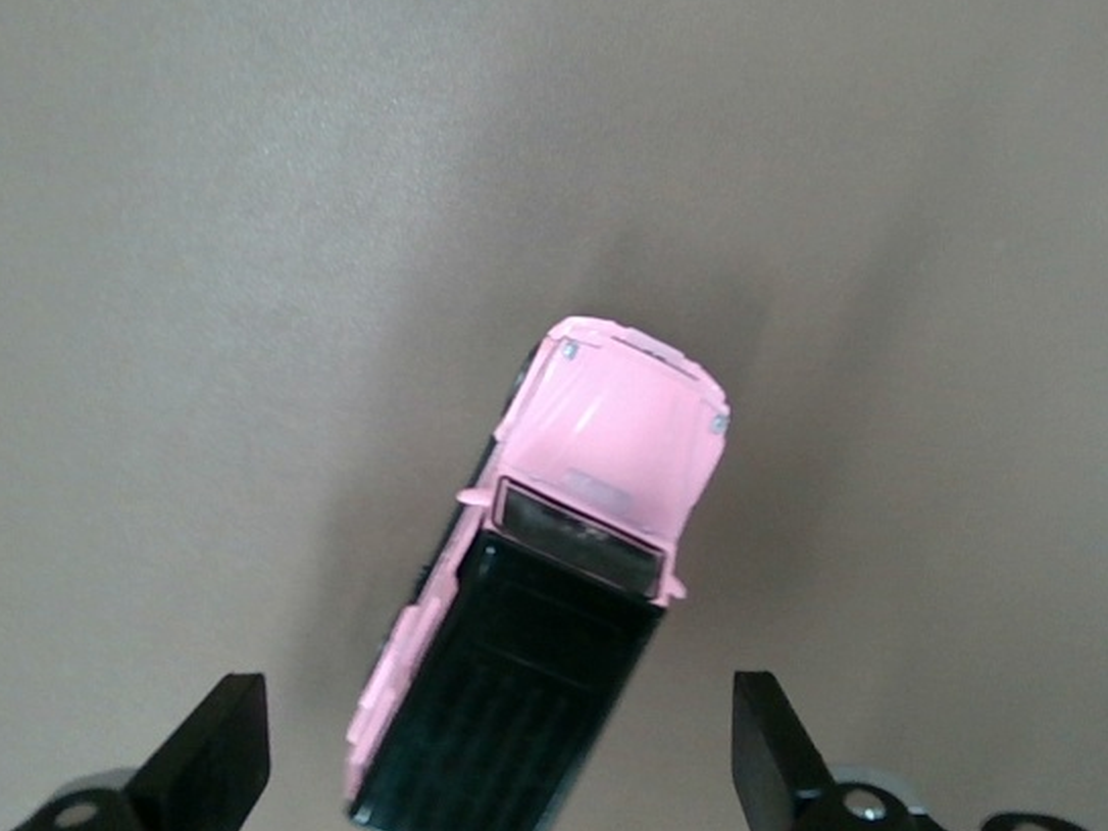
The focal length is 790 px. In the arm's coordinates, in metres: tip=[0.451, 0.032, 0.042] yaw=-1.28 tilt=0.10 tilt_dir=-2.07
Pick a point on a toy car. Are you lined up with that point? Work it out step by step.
Toy car: pixel (541, 613)
Spot straight below the gripper: (501, 689)
Offset right in the picture ~ 0.009 m
Offset up in the picture ~ 0.016 m
Picture right, in the arm's axes = (cos(yaw), sin(yaw)) = (cos(-1.28), sin(-1.28)) = (0.287, -0.958)
Picture up, in the arm's axes = (-sin(yaw), cos(yaw)) = (0.958, 0.287)
Move = offset right * picture right + offset up * picture up = 0.009 * (0.287, -0.958) + 0.016 * (0.958, 0.287) = (0.018, -0.004) m
New position = tip + move = (0.451, 0.032) + (0.018, -0.004) = (0.469, 0.028) m
Length of the move = sqrt(0.018**2 + (-0.004)**2) = 0.018 m
Lined up (within 0.02 m)? 0.018 < 0.02, so yes
